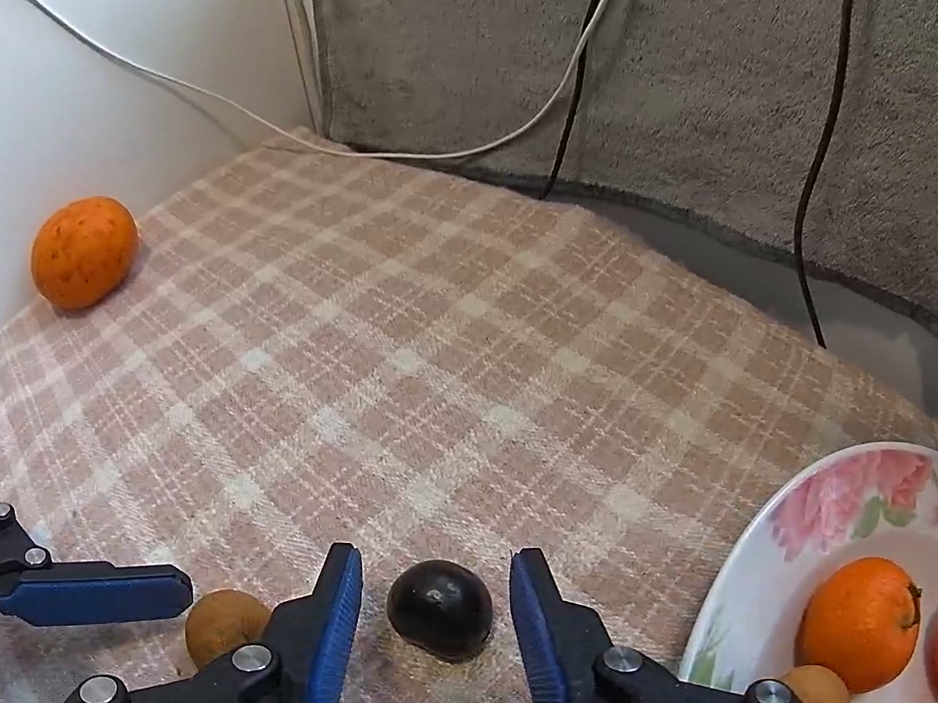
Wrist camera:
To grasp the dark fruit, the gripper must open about 2.8 cm.
